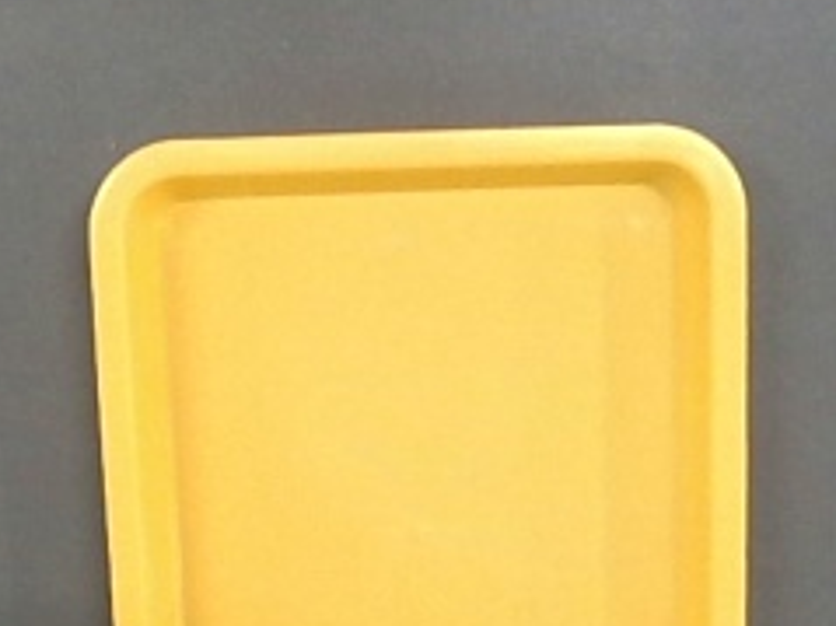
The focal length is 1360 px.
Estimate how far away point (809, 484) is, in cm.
58.5
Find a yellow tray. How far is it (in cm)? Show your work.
Pixel: (424, 375)
Edge pixels: (110, 530), (743, 513)
Apparent span = sqrt((743 - 110)^2 + (530 - 513)^2) = 633 px
Physical span: about 26.4 cm
Depth = focal length * physical span / apparent span = 1360 * 26.4 / 633 = 56.7 cm
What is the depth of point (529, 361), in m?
0.577
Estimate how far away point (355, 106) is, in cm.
56.7
